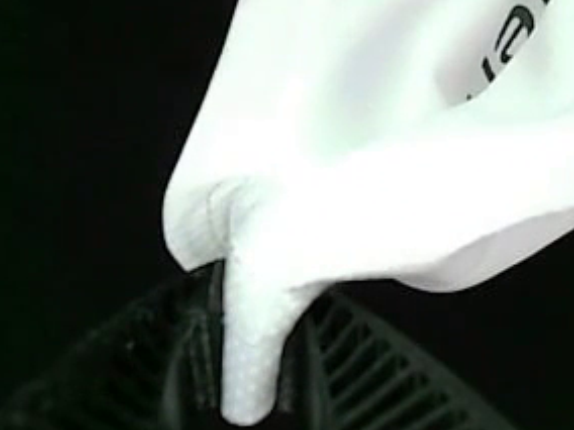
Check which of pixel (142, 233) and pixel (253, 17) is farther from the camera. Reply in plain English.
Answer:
Pixel (142, 233), by depth.
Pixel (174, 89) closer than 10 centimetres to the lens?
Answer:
No
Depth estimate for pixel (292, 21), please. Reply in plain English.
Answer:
About 16.8 centimetres.
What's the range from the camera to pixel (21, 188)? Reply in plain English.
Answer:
Estimated at 21.1 centimetres.
